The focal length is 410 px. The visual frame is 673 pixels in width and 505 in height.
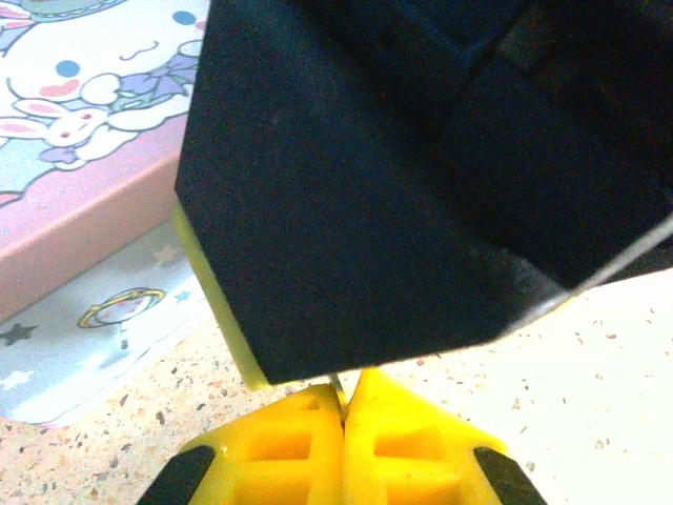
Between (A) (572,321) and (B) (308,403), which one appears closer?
(B) (308,403)

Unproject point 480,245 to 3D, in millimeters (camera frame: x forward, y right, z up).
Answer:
(34, 12, 1)

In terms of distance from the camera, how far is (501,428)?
0.421ft

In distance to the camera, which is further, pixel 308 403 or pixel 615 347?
pixel 615 347

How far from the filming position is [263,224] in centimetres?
5.2

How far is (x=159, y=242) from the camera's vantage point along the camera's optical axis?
10.2 centimetres

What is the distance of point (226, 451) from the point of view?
0.062 meters

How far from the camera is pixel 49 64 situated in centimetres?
10.6

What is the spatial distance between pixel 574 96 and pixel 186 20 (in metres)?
0.121

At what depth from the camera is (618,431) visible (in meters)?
0.128

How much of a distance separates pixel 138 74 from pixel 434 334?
105 mm

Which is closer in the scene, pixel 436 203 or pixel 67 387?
pixel 436 203

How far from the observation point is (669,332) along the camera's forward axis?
0.145 meters

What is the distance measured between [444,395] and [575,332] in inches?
2.15

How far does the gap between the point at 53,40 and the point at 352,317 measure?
12.3 cm

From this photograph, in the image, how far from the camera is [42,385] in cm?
10.7

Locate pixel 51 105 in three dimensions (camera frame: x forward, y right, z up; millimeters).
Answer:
(97, -68, 35)
